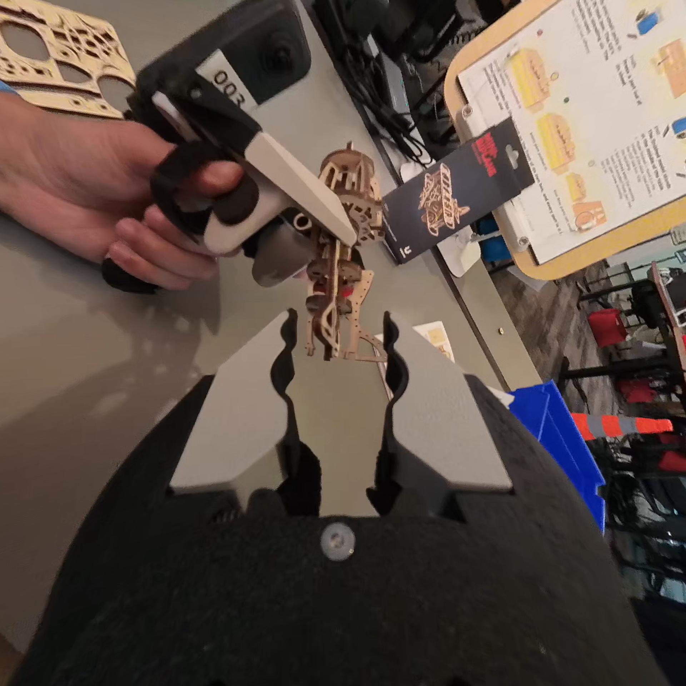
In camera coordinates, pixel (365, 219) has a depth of 15.4 cm.
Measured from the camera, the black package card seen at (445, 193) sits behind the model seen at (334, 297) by 25.3 cm.
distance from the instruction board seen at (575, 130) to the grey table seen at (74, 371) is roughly 59.7 cm
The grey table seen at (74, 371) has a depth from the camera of 18.9 cm.
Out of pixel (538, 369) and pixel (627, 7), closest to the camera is pixel (627, 7).
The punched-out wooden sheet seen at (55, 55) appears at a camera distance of 22.0 cm.
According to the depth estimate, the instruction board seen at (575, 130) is 37.8 cm from the camera.
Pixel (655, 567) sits 230.7 cm from the camera.
